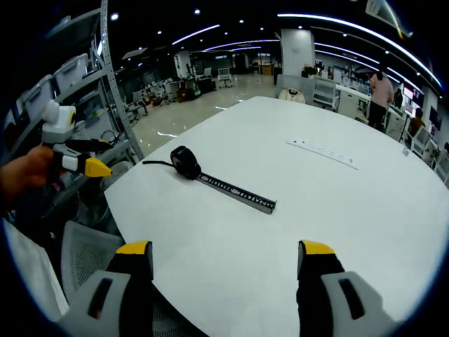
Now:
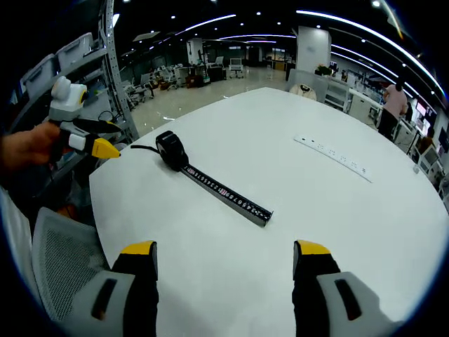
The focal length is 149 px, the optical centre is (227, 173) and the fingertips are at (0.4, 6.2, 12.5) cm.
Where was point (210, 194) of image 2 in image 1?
[223, 195]
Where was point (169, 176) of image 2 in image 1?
[186, 184]
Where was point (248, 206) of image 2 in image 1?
[256, 199]
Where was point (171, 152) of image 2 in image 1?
[186, 163]
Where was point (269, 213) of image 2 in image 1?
[274, 202]
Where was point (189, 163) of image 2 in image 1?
[202, 172]
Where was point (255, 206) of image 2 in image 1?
[262, 199]
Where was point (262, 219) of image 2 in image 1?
[269, 208]
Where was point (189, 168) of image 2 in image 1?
[203, 175]
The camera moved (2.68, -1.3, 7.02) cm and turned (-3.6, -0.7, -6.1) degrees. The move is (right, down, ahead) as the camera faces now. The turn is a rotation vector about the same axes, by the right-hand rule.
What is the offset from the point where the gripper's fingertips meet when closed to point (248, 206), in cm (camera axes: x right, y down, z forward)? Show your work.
Match in image 1: (256, 199)
Lens distortion: small
With the camera's turn undone = (256, 199) rotated by (3.6, 0.7, 6.1) degrees = (255, 193)
Disparity in y = 193 − 206 = -13 px
Pixels from centre = 193 − 173 = 20 px
Depth = (focal length × move down − pixels from centre × move ahead) / disparity = (149 × (-1.3) − 20 × 7.02) / (-13) = (-193.7 − 140.4) / (-13) = -334.1 / (-13) = 25.7 cm
Right of the camera ≈ 3.6 cm
Down from the camera ≈ 5.9 cm
From the fingertips = (right, down, depth) − fingertips = (3.6, 5.9, 25.7) − (0.4, 6.2, 12.5) = (3.2, -0.3, 13.2) cm
Between the fingers? no
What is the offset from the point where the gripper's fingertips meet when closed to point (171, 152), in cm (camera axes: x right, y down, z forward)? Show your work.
Match in image 1: (186, 163)
Lens distortion: too large to triangulate
Estimated depth ≈ 32.1 cm
Right of the camera ≈ -12.9 cm
Down from the camera ≈ -4.8 cm
From the fingertips = (right, down, depth) − fingertips = (-12.9, -4.8, 32.1) − (0.4, 6.2, 12.5) = (-13.3, -11.0, 19.6) cm
Between the fingers? no
